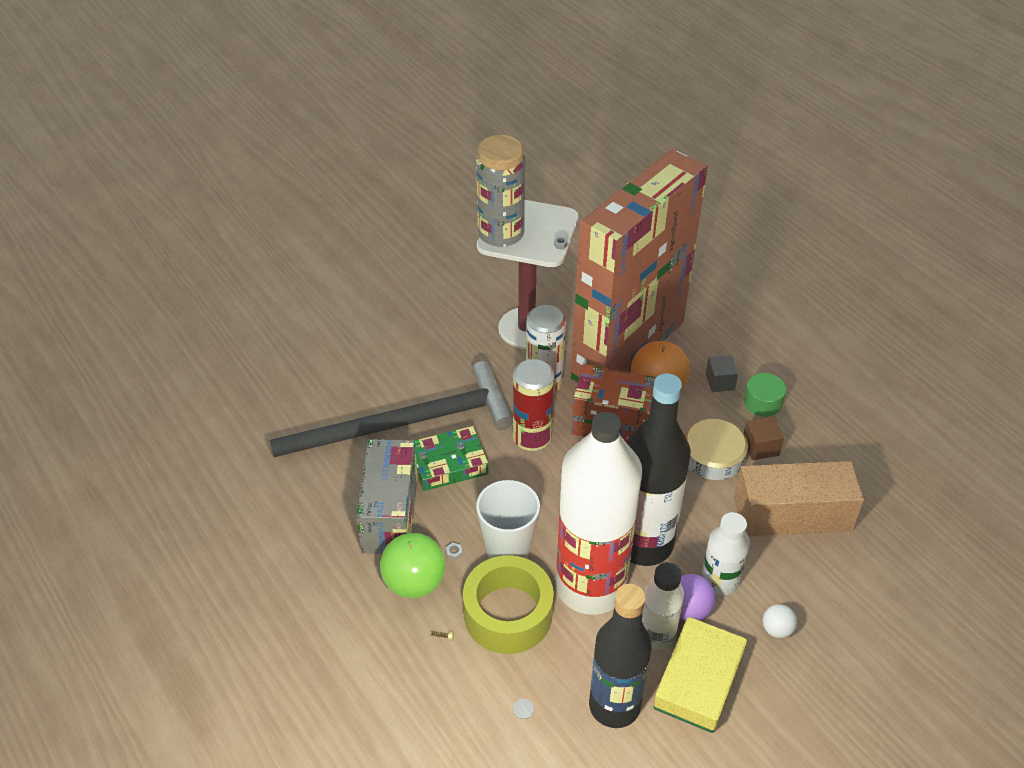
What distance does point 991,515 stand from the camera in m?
1.564

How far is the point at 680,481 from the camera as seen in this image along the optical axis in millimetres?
1397

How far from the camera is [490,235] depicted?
159.8 cm

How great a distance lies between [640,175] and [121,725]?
0.922 metres

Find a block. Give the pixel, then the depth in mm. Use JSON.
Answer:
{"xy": [763, 438], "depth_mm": 1598}

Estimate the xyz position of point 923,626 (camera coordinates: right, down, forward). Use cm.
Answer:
(49.9, 29.4, 145.3)

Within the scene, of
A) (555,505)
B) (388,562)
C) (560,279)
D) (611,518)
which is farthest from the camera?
(560,279)

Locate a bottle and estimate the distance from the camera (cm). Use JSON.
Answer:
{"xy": [659, 474], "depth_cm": 137.0}

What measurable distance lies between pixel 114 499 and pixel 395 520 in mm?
397

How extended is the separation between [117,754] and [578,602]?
0.553 meters

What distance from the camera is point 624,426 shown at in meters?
1.613

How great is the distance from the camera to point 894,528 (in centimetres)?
154.9

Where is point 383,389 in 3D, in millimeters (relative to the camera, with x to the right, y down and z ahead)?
(-183, 8, 1707)

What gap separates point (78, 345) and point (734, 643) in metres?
1.032

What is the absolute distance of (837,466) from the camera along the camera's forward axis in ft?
5.017

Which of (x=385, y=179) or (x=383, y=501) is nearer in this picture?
(x=383, y=501)

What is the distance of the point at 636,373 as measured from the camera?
5.334 feet

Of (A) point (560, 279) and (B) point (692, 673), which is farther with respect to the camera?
(A) point (560, 279)

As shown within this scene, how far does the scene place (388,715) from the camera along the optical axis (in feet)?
4.504
